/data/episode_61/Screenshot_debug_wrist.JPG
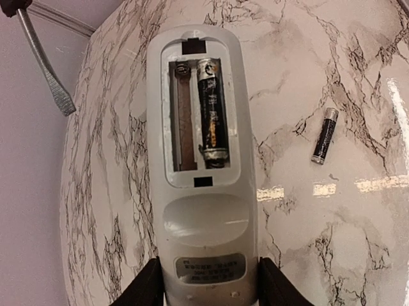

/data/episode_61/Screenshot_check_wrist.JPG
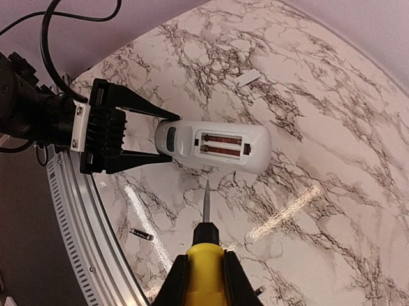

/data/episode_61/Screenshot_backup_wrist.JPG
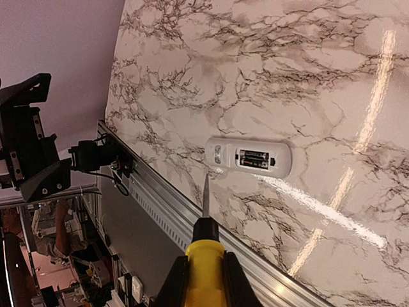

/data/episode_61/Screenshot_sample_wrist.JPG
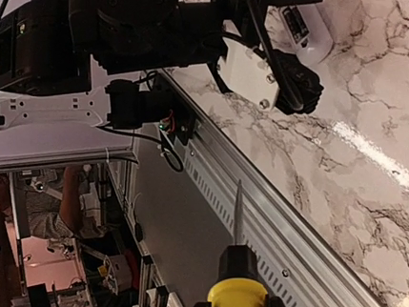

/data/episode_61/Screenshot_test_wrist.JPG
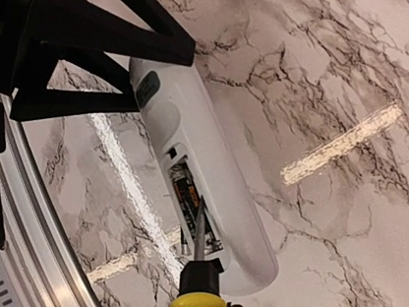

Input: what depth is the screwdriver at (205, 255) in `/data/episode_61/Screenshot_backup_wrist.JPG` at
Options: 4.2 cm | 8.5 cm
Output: 8.5 cm
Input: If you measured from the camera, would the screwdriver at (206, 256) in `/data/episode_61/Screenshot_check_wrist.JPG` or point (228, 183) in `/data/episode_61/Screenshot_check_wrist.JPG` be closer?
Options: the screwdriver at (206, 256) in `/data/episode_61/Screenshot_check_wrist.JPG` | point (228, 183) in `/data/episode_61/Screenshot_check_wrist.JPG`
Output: the screwdriver at (206, 256) in `/data/episode_61/Screenshot_check_wrist.JPG`
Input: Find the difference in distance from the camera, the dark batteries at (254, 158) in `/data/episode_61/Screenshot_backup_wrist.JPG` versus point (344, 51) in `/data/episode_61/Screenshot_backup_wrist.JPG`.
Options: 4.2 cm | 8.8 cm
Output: 8.8 cm
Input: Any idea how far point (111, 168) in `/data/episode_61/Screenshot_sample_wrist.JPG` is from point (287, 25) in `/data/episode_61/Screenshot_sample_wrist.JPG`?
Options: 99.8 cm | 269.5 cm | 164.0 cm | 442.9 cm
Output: 99.8 cm
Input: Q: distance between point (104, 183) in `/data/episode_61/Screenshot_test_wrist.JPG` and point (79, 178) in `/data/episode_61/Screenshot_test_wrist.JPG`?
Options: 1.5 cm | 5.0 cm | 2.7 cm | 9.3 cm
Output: 2.7 cm
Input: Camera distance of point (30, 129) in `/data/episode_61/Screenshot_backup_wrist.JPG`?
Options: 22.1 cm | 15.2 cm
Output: 22.1 cm
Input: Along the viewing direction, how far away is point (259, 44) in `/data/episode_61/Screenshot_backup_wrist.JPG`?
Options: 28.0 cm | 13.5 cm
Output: 28.0 cm
